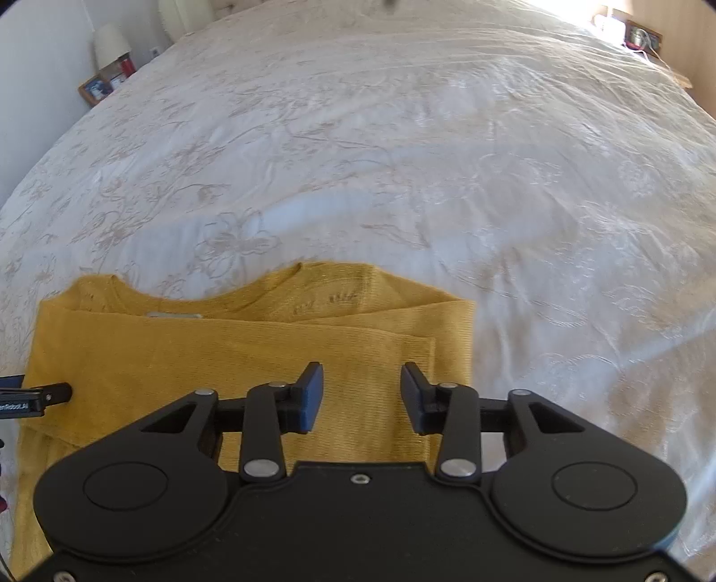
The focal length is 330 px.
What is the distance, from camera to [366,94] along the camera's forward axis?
412 mm

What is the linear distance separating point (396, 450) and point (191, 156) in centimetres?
42.0

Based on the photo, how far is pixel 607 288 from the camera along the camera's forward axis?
19.6 cm

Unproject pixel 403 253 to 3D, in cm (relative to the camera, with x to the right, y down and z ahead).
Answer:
(2.9, -2.8, 23.6)

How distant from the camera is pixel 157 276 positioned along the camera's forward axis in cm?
26.3

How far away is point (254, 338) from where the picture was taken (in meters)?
0.211

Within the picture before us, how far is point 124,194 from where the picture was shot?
360 millimetres

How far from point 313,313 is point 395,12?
100.9 centimetres

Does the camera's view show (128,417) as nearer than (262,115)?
Yes

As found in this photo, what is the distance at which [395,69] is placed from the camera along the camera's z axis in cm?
46.9

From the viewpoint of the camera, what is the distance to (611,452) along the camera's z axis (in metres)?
0.050

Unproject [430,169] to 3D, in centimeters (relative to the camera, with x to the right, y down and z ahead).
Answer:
(6.2, -11.3, 28.8)

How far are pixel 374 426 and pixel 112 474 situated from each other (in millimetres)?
148

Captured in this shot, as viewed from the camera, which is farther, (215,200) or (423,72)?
(423,72)

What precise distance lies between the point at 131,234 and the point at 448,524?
0.387m

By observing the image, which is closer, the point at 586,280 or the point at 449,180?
the point at 586,280

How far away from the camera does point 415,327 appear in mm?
201
